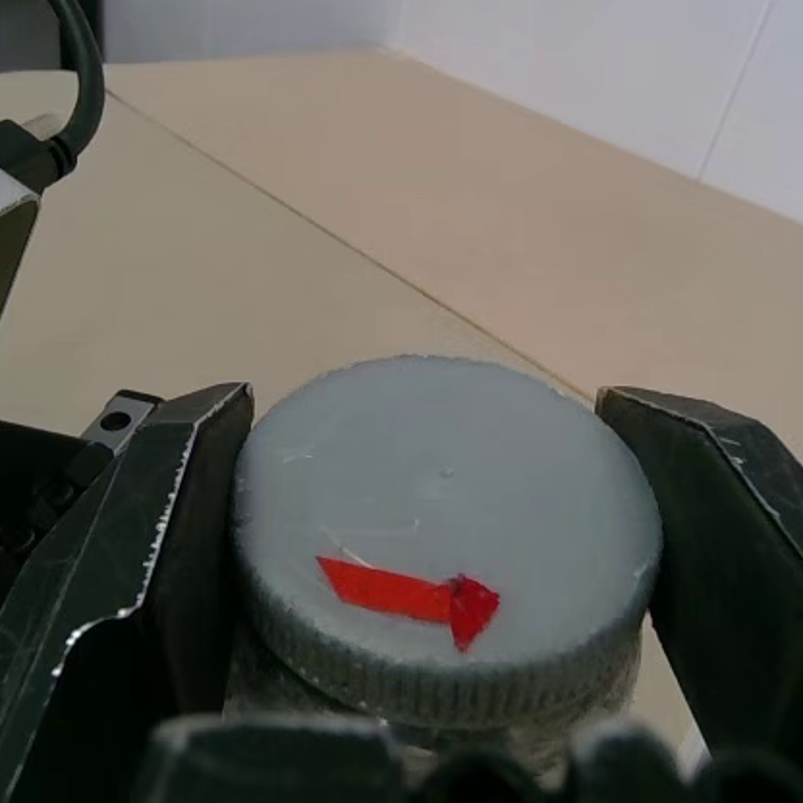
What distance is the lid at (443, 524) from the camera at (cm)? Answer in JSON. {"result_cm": 7.6}
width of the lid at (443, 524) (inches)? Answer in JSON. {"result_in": 1.7}
